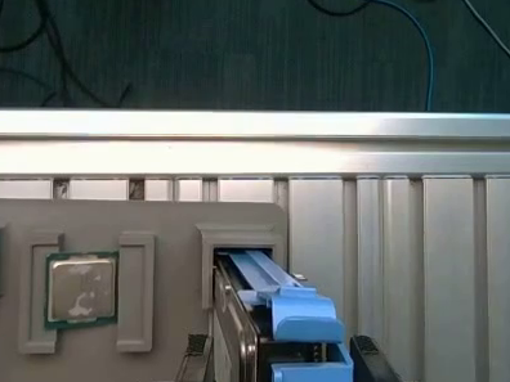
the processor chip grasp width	3.3 centimetres
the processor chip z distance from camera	25.5 centimetres
